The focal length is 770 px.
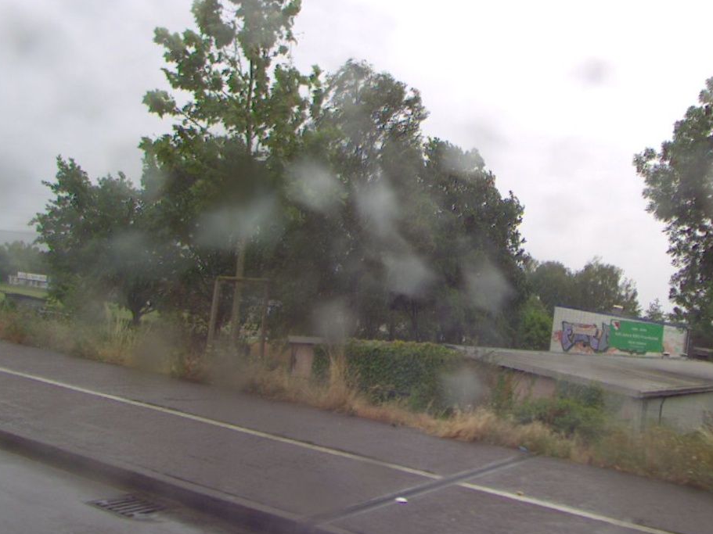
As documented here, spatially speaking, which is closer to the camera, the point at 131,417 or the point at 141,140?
the point at 131,417

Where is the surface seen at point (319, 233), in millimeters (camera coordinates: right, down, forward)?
(-2048, -1832, 45726)

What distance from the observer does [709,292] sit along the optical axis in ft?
91.1

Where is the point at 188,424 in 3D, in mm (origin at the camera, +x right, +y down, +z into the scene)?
(-1772, 1624, 8297)

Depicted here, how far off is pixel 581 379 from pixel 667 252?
13.6 meters

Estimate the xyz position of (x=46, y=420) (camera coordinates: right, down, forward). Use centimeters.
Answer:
(-301, 146, 776)

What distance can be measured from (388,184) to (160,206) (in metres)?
16.4

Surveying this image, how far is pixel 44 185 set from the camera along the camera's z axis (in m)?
54.8

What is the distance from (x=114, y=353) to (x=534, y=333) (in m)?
51.1

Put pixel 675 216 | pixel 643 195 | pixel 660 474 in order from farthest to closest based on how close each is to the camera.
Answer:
1. pixel 643 195
2. pixel 675 216
3. pixel 660 474

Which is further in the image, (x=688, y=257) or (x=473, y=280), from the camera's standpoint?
(x=473, y=280)

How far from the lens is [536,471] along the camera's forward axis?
24.8ft

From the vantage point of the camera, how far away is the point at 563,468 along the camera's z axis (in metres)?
7.82

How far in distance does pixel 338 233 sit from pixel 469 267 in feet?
50.9

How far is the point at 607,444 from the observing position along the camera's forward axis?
8.42 metres

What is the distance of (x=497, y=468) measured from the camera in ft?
24.6

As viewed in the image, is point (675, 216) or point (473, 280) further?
point (473, 280)

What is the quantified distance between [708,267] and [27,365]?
2847cm

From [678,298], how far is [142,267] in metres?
39.7

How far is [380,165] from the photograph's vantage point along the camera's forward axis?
4085cm

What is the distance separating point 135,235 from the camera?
4974 centimetres

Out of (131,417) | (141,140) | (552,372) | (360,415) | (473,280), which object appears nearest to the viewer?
(131,417)

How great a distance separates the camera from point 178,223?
48853 millimetres
